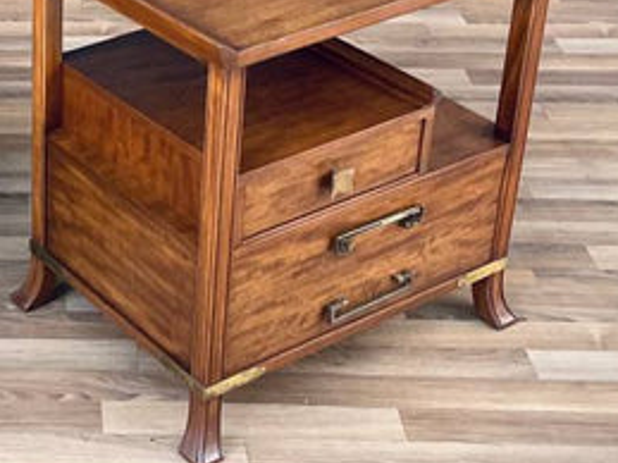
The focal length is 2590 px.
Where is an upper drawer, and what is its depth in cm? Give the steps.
Location: (285, 127)
Edge pixels: (60, 118), (428, 137)
Span in the image = √((428 - 60)² + (137 - 118)²) = 368 px
True span ≈ 50.2 cm
Distance from the camera = focal length · true span / span in the image = 2590 · 50.2 / 368 = 353.3 cm
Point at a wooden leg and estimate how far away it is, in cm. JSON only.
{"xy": [213, 254], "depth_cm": 338.7}
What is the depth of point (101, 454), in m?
3.561
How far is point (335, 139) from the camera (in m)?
3.449
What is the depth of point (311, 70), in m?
3.637
